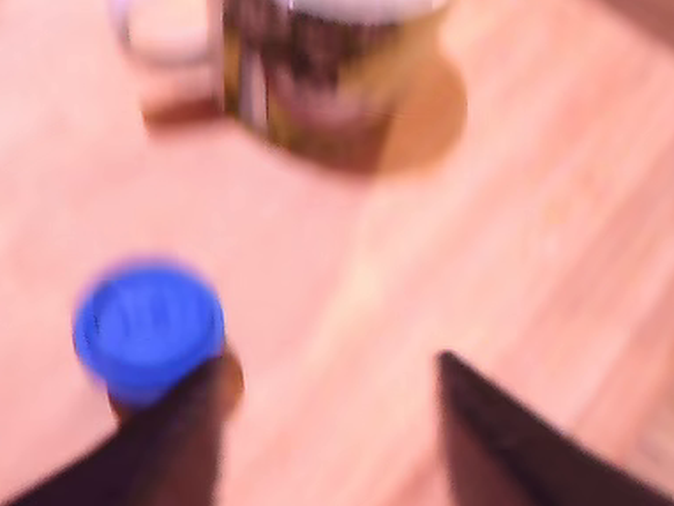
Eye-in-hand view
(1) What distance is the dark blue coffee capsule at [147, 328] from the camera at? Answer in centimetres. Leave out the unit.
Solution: 19.0
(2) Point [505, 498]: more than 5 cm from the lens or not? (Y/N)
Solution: Y
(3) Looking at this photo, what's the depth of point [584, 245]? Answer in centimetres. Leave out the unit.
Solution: 27.4
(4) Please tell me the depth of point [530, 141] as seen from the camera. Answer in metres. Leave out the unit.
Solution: 0.291
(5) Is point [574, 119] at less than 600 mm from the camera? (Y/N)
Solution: Y
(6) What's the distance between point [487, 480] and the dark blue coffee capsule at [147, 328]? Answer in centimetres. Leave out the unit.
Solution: 10.9
